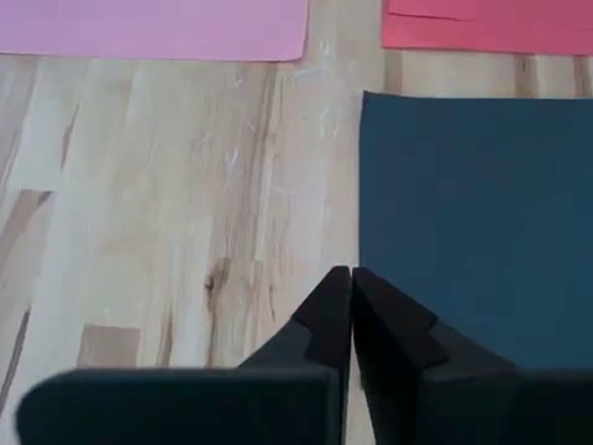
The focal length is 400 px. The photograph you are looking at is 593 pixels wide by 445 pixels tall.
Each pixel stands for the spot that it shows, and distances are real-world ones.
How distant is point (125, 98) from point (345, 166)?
200 millimetres

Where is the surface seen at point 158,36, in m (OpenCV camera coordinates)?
(-0.125, -0.169, 0.368)

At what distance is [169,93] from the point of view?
0.351m

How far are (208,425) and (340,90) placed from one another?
0.335 meters

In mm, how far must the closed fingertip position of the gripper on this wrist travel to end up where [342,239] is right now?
199

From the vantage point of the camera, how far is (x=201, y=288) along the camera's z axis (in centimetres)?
30.5

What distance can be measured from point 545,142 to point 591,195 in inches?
2.13

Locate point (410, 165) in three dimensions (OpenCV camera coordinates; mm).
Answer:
(92, -46, 318)

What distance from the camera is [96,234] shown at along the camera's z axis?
322 millimetres

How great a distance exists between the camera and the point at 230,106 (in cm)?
34.4

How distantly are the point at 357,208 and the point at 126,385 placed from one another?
0.940 ft

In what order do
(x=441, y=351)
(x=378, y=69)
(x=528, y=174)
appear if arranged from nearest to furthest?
(x=441, y=351)
(x=528, y=174)
(x=378, y=69)

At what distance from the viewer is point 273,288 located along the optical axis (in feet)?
0.988

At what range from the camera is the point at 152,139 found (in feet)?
1.118

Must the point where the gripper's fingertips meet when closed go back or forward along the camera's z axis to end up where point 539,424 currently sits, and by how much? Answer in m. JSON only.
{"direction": "back", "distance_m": 0.075}

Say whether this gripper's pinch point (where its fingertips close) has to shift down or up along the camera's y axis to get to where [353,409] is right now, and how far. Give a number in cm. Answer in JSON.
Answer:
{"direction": "down", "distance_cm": 11.2}

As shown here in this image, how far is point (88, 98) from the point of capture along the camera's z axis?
35.6 centimetres

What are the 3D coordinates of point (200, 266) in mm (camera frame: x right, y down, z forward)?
(-73, 34, 310)

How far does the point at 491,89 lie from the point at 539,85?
0.135 feet

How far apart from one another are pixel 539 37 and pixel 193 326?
1.240 ft

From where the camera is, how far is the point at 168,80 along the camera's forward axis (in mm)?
355

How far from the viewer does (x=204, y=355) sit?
0.960 feet

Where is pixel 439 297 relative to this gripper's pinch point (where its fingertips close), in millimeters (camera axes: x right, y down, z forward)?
(90, 37, 181)

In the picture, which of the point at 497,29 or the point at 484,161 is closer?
the point at 484,161

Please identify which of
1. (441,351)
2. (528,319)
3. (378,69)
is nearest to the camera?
(441,351)

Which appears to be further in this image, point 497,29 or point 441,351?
point 497,29
